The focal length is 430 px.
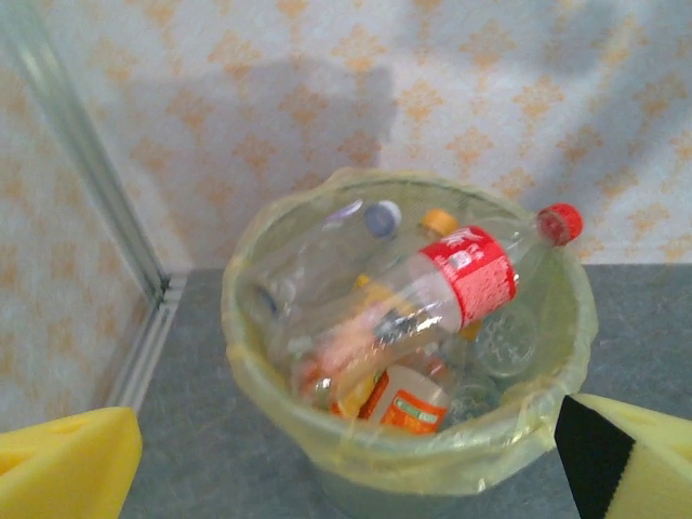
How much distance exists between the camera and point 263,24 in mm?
460

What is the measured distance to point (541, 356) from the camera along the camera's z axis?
312 mm

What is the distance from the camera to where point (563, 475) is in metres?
0.473

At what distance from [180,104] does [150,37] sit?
7.9cm

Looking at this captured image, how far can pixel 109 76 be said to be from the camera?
504 mm

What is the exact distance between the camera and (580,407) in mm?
84

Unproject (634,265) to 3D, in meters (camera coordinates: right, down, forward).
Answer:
(0.480, 0.008, 0.690)

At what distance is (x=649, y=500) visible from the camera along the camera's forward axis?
6.7cm

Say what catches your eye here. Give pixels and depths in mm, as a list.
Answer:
- round bag-lined bin [411, 463]: 228 mm

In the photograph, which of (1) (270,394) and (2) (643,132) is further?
(2) (643,132)

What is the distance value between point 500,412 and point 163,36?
0.501 m

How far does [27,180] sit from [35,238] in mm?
66

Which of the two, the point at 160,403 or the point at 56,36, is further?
the point at 160,403

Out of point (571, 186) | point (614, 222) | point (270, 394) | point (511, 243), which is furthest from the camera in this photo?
point (614, 222)

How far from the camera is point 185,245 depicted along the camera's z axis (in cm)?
69.7

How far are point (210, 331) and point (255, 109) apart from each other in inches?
12.82

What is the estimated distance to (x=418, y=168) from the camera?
58.0cm

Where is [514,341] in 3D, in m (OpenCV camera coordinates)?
(0.139, 0.065, 0.339)
